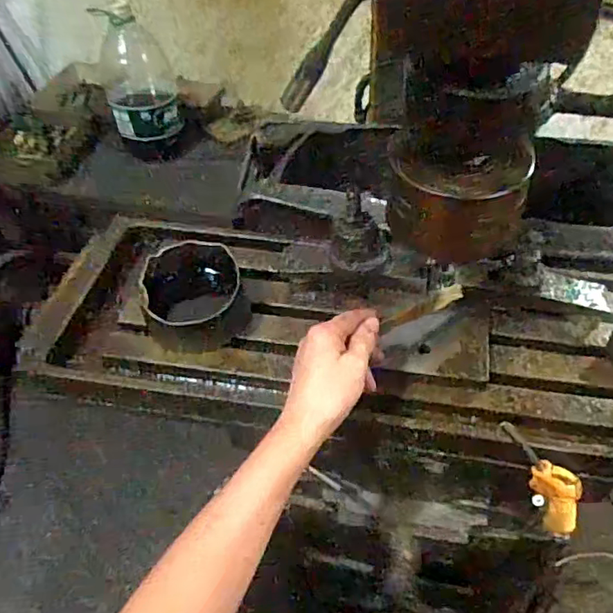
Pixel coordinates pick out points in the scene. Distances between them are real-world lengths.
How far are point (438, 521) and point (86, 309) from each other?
46.1 cm

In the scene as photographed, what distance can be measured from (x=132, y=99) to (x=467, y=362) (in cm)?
122.4

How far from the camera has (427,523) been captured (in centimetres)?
61.0

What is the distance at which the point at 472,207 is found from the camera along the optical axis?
0.584 meters

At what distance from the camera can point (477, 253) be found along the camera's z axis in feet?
1.915

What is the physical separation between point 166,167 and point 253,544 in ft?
4.261

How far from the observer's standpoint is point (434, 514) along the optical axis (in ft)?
1.995

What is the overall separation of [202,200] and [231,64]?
0.485m

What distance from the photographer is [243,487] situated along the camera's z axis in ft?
1.279

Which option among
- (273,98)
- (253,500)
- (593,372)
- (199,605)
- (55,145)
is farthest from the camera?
(273,98)

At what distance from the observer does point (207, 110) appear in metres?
1.529

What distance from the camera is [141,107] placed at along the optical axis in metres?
1.444

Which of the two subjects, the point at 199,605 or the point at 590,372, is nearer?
the point at 199,605

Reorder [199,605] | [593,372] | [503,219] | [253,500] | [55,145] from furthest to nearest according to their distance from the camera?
1. [55,145]
2. [503,219]
3. [593,372]
4. [253,500]
5. [199,605]

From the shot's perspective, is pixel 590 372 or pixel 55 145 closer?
pixel 590 372

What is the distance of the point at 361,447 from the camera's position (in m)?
0.638

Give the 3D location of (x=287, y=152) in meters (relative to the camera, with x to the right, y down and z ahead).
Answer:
(-0.024, -0.209, 0.756)

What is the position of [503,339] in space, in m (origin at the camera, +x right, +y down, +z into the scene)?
(0.209, 0.035, 0.564)

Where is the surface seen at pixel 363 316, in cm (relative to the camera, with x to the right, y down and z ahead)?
(5.0, 0.9, 47.1)

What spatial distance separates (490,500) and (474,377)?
0.163 meters

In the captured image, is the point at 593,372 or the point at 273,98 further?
the point at 273,98

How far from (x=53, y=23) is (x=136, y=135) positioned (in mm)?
869

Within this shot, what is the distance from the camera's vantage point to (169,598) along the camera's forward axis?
0.341 metres
